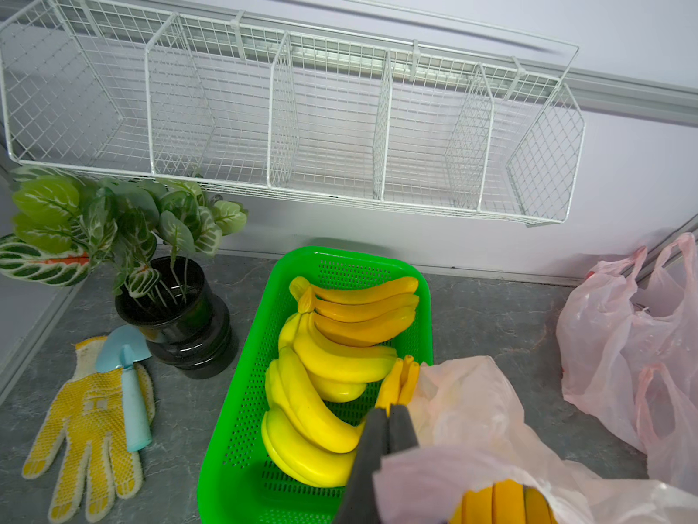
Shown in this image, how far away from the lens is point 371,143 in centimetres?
45.0

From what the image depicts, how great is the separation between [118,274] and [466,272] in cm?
59.4

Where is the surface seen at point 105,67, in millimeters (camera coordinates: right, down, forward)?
(-307, -232, 406)

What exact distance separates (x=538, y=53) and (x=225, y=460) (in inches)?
23.52

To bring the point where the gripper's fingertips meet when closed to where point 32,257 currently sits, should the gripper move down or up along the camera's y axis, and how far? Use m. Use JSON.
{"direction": "up", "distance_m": 0.053}

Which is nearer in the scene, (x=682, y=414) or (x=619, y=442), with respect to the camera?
(x=682, y=414)

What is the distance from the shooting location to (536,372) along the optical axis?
1.714ft

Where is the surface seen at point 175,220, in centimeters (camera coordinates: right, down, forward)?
(-18.8, -4.3, 34.5)

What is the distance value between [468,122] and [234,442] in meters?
0.51

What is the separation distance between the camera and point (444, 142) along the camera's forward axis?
441mm

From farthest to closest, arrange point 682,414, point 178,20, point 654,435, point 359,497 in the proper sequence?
point 654,435, point 682,414, point 178,20, point 359,497

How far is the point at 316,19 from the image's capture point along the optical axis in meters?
0.34

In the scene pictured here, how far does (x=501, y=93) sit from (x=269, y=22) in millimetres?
298

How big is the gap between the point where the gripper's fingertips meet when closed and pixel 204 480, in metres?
0.35

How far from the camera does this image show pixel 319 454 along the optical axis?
0.37 metres

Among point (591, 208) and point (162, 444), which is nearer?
point (162, 444)

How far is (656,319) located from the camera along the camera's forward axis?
0.49m

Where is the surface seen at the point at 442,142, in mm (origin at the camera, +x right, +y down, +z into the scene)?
(147, -174, 442)

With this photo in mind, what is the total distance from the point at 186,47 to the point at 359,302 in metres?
0.41

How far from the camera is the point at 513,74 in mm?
344

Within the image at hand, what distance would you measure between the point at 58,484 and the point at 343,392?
36.5 centimetres

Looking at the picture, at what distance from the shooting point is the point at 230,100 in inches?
16.65

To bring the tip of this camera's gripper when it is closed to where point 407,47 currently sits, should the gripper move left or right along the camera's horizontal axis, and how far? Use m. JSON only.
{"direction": "right", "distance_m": 0.061}

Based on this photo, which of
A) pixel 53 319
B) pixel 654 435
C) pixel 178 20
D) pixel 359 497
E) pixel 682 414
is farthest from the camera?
pixel 53 319

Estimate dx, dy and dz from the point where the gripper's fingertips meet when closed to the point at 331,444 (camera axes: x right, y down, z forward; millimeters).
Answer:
(-30, 164, 279)

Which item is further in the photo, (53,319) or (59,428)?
(53,319)

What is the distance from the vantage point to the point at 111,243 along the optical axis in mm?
311
